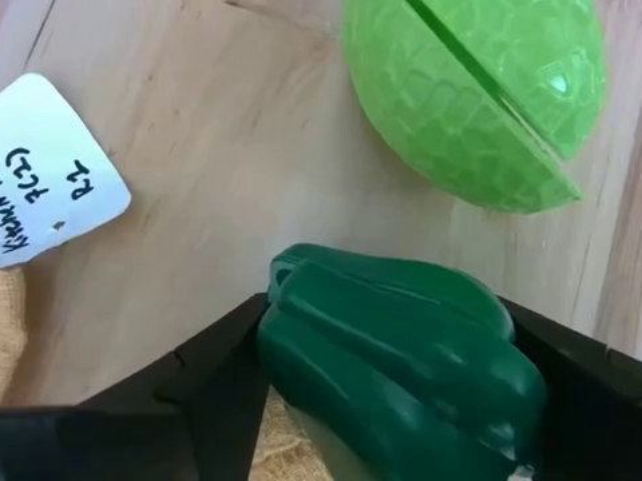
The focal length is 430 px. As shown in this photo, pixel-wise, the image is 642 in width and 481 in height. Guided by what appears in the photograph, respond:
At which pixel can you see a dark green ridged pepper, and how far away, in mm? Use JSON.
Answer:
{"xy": [389, 354], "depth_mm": 74}

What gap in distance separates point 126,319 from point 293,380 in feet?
0.18

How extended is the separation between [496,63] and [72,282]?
109 millimetres

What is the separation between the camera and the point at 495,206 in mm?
88

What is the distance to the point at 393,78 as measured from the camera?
8.1 centimetres

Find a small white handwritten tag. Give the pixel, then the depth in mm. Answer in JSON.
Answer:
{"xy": [35, 167], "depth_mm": 117}

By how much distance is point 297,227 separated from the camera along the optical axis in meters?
0.11

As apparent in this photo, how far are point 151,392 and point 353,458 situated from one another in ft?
0.12

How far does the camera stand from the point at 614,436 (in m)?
0.06

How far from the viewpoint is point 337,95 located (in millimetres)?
118

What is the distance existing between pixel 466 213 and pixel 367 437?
6.6 cm

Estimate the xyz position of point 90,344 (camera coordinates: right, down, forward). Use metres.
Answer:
(-0.057, 0.026, 0.112)

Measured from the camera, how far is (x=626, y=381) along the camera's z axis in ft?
0.20

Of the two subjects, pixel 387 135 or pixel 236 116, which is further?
pixel 236 116

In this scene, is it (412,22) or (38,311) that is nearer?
(412,22)

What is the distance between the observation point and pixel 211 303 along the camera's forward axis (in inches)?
4.41

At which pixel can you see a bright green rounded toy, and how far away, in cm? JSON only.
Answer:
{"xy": [476, 94], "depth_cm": 7.1}

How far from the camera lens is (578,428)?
0.221 feet

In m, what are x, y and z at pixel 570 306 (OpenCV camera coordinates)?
(0.065, 0.017, 0.109)
